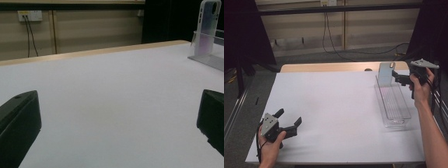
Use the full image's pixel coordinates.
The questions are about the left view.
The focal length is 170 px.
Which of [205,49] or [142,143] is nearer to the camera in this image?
[142,143]

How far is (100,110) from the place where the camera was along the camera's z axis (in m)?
0.258

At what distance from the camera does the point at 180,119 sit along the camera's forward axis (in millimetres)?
254

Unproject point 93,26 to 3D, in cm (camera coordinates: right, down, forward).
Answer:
(-17.7, -55.4, 161.3)

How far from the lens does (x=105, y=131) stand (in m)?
0.221

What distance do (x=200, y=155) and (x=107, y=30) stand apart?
1647 mm

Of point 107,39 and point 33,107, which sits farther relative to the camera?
point 107,39

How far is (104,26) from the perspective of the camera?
65.95 inches

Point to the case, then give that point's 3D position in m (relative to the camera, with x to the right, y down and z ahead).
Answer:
(210, 28), at (0.263, -0.149, 0.467)

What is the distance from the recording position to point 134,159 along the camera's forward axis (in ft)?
0.619

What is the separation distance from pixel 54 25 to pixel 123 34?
29.44 inches

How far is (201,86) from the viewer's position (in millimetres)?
348

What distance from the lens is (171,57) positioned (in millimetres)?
481

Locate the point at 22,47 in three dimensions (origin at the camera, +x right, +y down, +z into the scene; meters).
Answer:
(-0.733, -0.295, 1.335)

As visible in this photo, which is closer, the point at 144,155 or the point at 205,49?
the point at 144,155

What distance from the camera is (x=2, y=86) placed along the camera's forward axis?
0.290 meters

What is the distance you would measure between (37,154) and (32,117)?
0.420 ft

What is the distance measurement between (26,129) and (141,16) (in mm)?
1965
